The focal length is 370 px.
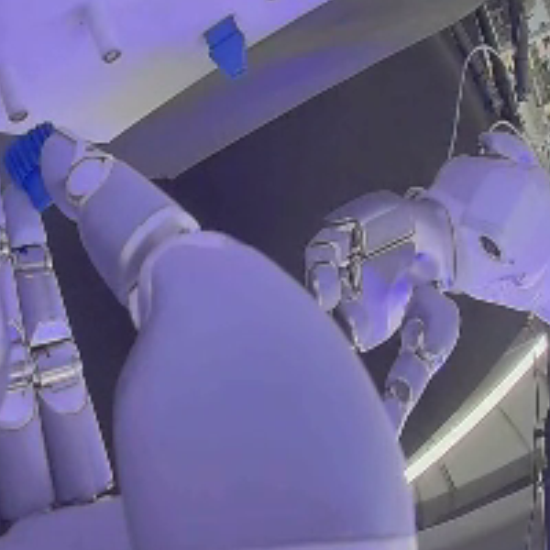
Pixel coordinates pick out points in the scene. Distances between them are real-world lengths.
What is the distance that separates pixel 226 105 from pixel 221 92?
63 mm

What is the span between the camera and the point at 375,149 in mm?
717

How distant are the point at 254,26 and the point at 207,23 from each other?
0.049 m

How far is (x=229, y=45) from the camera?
19.0 centimetres

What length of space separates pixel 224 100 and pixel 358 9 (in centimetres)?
14.8

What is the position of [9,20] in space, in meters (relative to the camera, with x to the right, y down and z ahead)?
(-0.080, -0.071, 0.089)

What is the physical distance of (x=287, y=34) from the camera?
0.271m

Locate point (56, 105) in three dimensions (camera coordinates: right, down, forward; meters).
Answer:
(-0.110, -0.075, 0.164)

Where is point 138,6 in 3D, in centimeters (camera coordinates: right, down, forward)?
(-4.9, -9.1, 13.3)

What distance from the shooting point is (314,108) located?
703 millimetres

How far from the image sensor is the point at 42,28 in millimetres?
105

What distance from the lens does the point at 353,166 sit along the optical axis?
730 millimetres

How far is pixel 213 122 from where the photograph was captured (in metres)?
0.434

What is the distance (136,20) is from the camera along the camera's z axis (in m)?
0.141

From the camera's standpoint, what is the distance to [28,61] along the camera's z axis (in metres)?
0.116
